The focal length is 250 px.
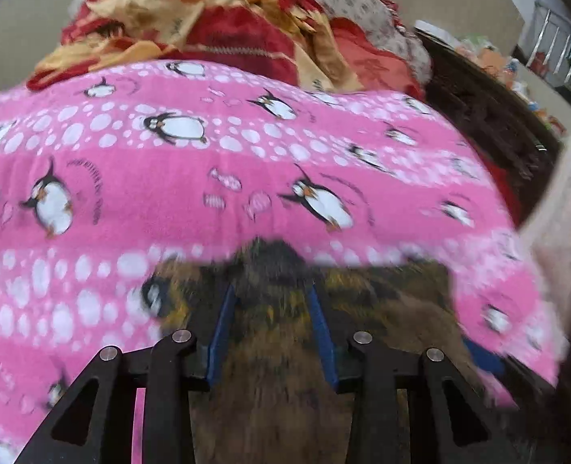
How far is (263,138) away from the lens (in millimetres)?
205

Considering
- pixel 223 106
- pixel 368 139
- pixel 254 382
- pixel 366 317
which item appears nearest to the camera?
pixel 254 382

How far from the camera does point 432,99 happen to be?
0.921 m

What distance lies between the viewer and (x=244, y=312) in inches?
4.60

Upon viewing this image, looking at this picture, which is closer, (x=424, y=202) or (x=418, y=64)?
(x=424, y=202)

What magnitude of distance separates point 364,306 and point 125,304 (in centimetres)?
13.6

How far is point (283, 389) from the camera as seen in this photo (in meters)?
0.103

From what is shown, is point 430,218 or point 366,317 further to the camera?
point 430,218

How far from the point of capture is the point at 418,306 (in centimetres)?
14.7

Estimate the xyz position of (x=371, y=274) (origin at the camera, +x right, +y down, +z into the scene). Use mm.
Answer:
(56, 27, 154)

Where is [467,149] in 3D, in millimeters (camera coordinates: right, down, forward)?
(370, -165, 384)

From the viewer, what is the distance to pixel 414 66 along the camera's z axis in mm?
725

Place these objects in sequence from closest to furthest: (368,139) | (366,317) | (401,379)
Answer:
(401,379), (366,317), (368,139)

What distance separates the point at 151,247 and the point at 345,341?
10.9cm

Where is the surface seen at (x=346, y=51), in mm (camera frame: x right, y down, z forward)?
(190, -536, 584)

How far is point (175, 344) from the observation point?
0.228 ft

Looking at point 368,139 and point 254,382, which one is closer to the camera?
point 254,382

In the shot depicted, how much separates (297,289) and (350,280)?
3.5 cm

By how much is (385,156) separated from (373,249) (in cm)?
15.5

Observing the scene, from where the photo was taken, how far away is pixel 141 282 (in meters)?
0.118

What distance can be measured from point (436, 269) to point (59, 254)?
0.276 meters

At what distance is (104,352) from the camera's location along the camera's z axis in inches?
2.38
